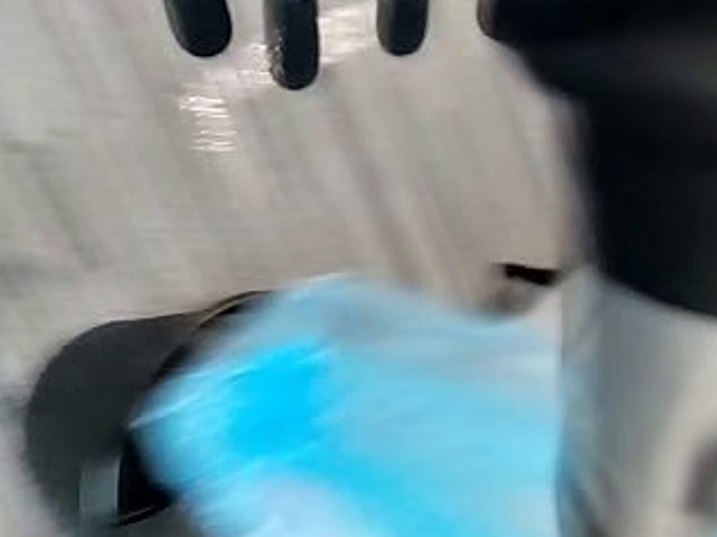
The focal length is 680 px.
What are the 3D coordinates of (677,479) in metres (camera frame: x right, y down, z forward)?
(0.043, 0.028, 0.096)

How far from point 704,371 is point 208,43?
0.138m

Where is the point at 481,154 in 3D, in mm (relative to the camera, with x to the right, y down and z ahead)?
(197, -183, 1070)

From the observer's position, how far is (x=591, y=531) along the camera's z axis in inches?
4.50

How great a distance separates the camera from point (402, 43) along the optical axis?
0.195 metres

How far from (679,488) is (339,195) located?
773 millimetres

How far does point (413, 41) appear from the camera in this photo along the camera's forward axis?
19.5cm

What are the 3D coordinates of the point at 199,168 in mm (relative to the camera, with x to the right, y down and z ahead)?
(-168, -107, 716)

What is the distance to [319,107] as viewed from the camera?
0.839m

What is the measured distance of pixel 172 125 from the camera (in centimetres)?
69.5

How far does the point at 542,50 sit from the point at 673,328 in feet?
0.105

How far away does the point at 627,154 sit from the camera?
0.055 m

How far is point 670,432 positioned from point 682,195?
44 millimetres

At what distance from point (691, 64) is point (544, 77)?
0.012 metres

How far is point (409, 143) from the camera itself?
0.951 meters

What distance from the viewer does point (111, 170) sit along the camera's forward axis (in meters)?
0.648

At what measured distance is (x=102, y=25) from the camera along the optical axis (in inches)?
25.36
